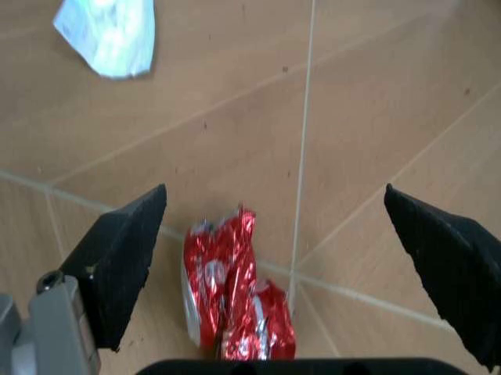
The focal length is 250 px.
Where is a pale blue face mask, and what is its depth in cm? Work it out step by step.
Location: (110, 31)
Edge pixels: (66, 39), (153, 39)
Apparent span = 153 − 66 = 87 px
True span ≈ 8.3 cm
Depth = focal length × true span / apparent span = 250 × 8.3 / 87 = 23.9 cm
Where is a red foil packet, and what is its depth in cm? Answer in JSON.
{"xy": [258, 332], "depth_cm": 15.9}
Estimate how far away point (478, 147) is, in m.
0.312
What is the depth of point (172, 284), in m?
0.189
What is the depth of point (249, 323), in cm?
15.8
